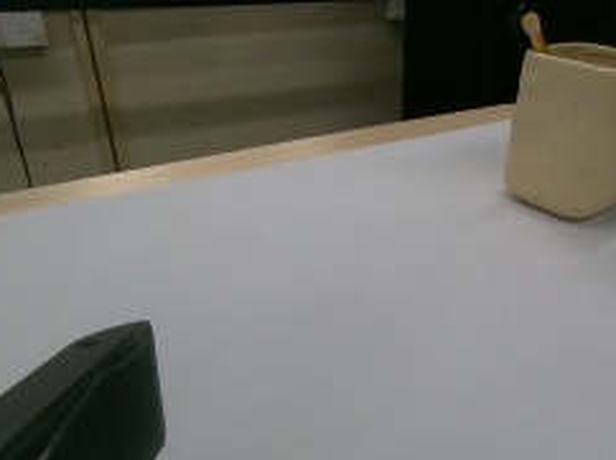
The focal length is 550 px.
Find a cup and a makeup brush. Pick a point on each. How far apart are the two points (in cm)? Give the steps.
Cup: pixel (591, 90), depth ≈ 36.3 cm
Makeup brush: pixel (538, 31), depth ≈ 38.2 cm
Difference across the image ≈ 5.7 cm
Depth difference = 38.2 − 36.3 = 1.9 cm
Distance = √(difference across the image² + depth difference²) = √(5.7² + 1.9²) = 6.0 cm
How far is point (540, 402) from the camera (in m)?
0.26
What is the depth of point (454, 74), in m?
1.41
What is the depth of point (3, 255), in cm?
34.2
